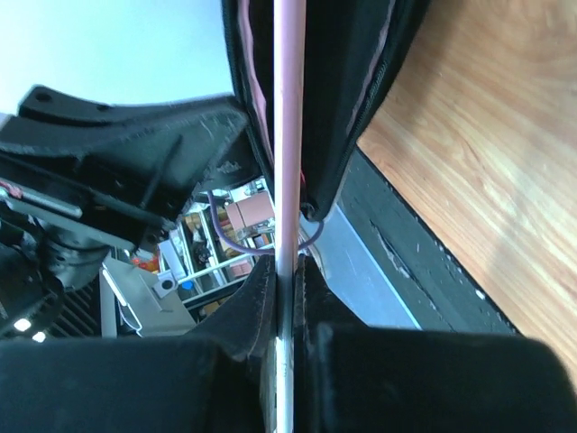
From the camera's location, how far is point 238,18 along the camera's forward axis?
15.7 centimetres

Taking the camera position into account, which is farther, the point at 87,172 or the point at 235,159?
the point at 235,159

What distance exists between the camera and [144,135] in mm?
198

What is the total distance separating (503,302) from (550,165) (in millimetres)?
103

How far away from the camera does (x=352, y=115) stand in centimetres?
19.0

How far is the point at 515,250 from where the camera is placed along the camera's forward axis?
8.18 inches

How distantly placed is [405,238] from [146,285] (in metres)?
0.669

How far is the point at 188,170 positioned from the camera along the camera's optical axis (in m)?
0.215

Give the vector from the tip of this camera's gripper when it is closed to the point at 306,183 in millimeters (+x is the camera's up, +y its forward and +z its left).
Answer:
(36, 68, -17)

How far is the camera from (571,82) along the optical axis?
5.63 inches

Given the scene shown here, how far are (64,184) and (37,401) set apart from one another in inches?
7.91

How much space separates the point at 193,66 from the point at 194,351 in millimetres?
744

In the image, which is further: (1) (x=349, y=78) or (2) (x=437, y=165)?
(2) (x=437, y=165)

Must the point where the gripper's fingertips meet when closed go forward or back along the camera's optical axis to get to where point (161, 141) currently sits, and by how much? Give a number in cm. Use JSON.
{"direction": "forward", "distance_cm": 5.2}

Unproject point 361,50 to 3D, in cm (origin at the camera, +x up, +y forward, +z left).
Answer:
(7.3, 17.0, -3.3)

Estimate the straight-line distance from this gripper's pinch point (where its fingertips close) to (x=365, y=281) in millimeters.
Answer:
374

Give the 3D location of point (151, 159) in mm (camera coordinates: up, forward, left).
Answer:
(31, 209, 74)

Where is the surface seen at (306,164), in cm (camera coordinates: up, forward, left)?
(2.8, 21.1, -1.0)

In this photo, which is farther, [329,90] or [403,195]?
[403,195]

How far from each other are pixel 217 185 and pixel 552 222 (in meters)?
0.336

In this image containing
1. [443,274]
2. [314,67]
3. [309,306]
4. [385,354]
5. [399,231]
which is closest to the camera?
[385,354]

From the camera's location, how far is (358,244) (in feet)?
1.548

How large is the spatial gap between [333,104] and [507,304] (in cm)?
16.1

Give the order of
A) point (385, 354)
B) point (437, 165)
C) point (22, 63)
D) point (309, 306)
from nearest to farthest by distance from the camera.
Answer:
point (385, 354)
point (309, 306)
point (437, 165)
point (22, 63)

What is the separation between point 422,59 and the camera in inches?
8.81

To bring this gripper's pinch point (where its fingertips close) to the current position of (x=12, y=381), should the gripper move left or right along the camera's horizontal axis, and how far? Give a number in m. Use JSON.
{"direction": "left", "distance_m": 0.016}

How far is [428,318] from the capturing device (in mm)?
348
